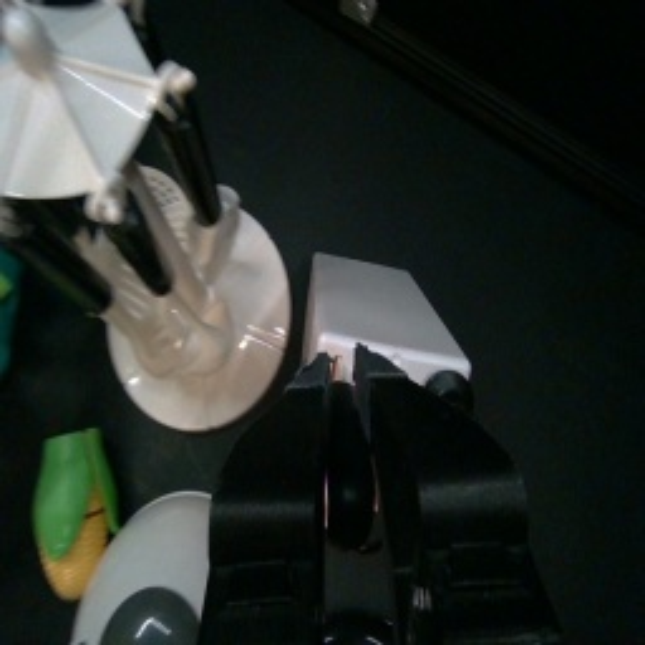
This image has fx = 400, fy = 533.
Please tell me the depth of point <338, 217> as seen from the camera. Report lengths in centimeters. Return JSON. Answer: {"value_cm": 33}
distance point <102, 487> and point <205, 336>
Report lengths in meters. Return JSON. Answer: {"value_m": 0.11}
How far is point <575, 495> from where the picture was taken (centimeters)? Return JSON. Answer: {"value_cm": 29}
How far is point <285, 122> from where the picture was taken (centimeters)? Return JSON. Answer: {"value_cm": 34}
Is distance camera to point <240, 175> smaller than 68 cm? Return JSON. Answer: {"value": true}
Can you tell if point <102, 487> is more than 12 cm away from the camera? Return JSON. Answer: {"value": true}
